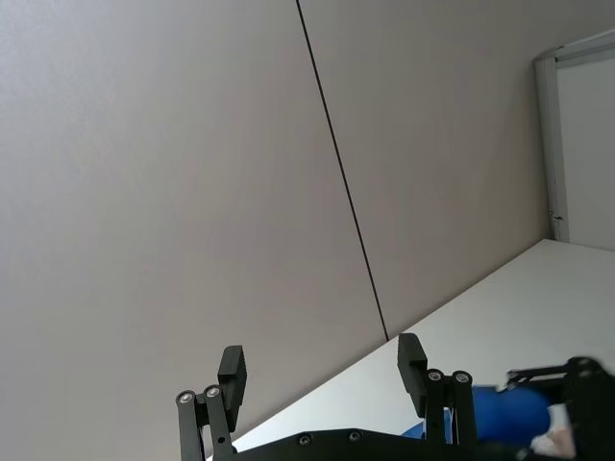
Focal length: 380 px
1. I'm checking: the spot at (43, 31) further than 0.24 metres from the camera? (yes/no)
Yes.
